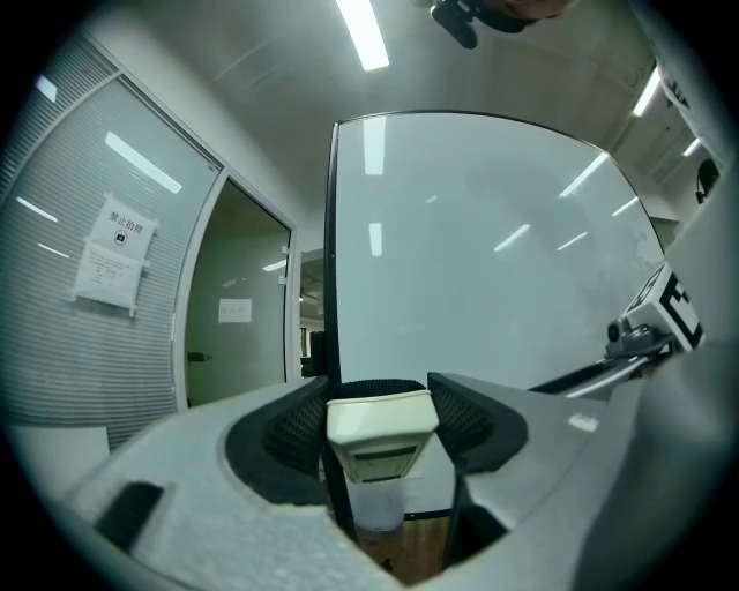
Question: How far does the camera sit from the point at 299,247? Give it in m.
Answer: It's roughly 1.722 metres from the lens.

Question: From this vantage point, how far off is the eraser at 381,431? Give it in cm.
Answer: 5.8 centimetres or so.

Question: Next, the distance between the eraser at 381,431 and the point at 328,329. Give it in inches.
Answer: Just about 7.5 inches.

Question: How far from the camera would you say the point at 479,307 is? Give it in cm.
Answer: Its depth is about 22.0 centimetres.

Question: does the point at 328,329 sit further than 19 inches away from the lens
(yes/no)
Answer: No.

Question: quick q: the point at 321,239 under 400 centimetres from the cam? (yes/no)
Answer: Yes.

